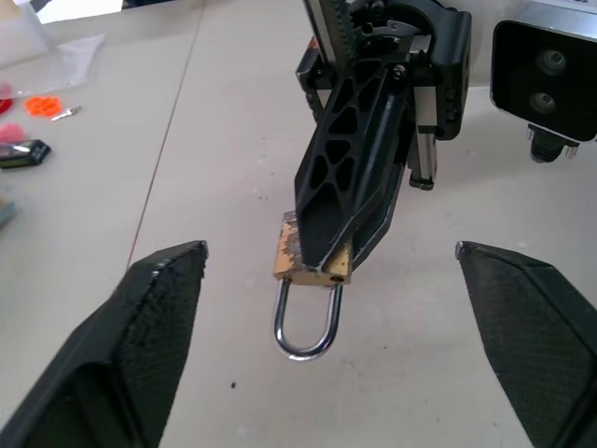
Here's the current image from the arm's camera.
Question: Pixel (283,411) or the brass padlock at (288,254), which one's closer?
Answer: The brass padlock at (288,254).

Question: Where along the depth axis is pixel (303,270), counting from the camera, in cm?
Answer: Maybe 10.6 cm.

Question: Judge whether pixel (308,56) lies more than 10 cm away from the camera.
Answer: yes

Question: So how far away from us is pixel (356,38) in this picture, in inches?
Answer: Roughly 5.0 in from the viewpoint.

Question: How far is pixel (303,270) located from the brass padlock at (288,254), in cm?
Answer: It comes to 0.8 cm.

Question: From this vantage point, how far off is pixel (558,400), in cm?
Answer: Close to 6.4 cm.

